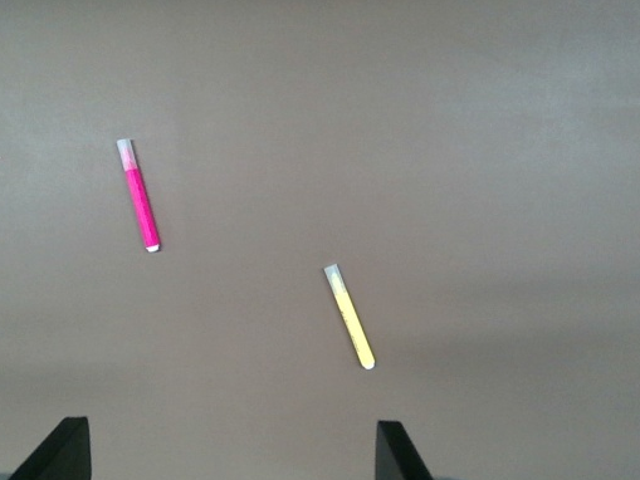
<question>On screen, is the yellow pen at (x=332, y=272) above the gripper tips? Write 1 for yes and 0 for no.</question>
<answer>1.</answer>
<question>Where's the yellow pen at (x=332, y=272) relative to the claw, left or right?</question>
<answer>Pretty sure it's right.</answer>
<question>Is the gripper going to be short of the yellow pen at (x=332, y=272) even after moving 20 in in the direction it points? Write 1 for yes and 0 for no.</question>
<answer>0</answer>
